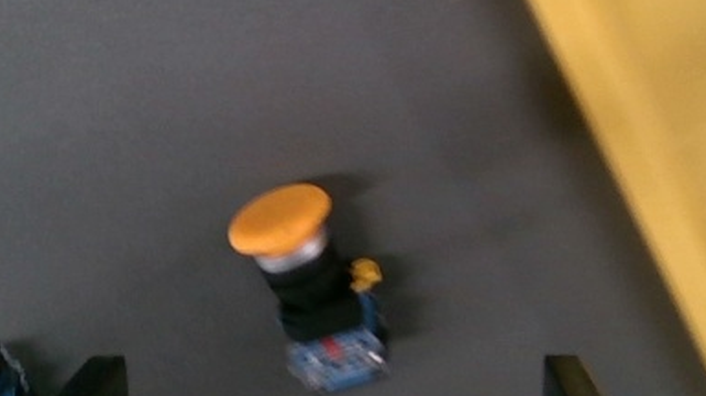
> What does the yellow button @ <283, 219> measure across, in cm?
I'd estimate 3.8 centimetres.
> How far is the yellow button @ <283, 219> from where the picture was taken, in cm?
Roughly 25.4 centimetres from the viewpoint.
